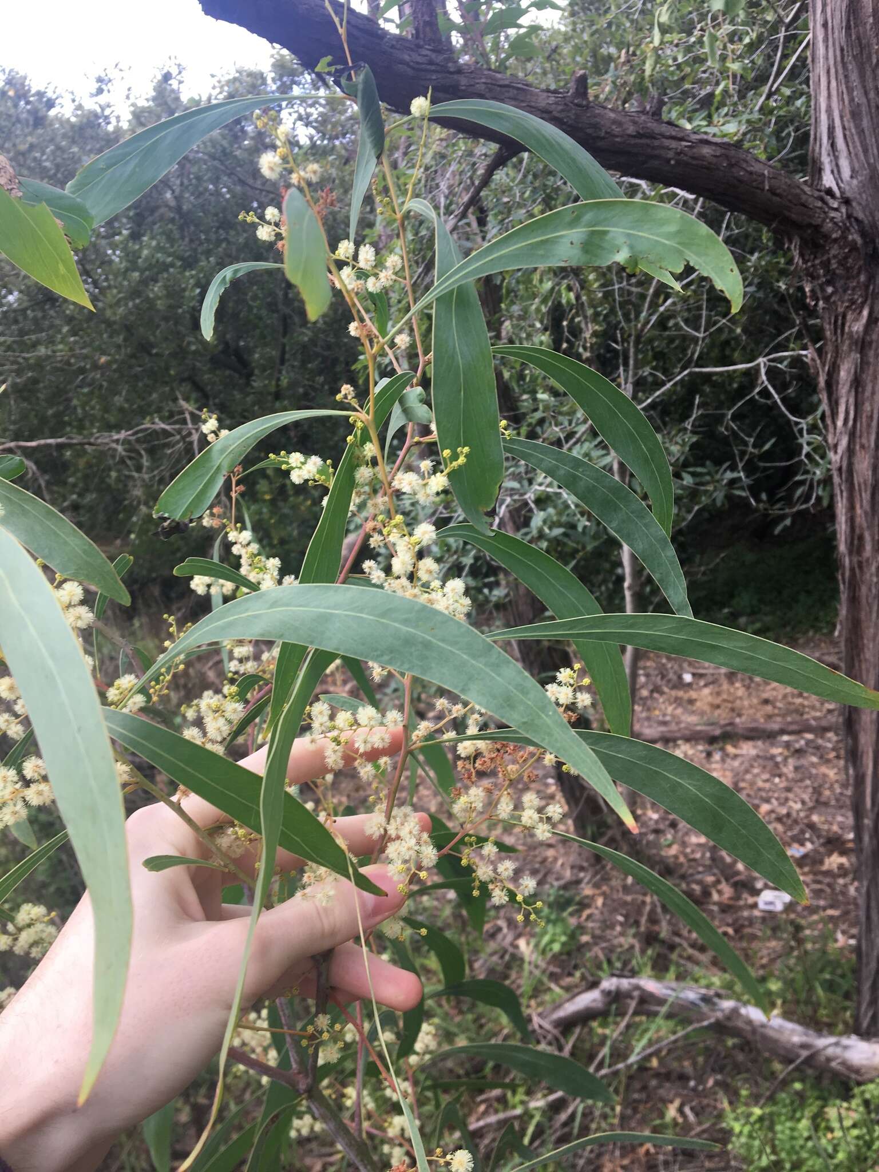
**How far are the cream flower cluster at column 415, row 569 and the long narrow green leaf at column 270, row 838 from each other?**
about 12.1cm

**Distance of the cream flower cluster at column 415, row 569 from the lens?**
about 31.3cm

**Let me know the depth of the long narrow green leaf at column 270, row 838.**
about 22.5cm

**What's the length of the vector from the spot at column 155, row 939 to the spot at column 107, row 982?**
about 15.2cm

**the depth at the spot at column 107, row 982?**
about 17.8cm

**From the camera, how far is the spot at column 155, row 939?**
about 31.7cm

**Would you say the spot at column 509, row 692 or the spot at column 516, row 752 is farther from the camera?**
the spot at column 516, row 752

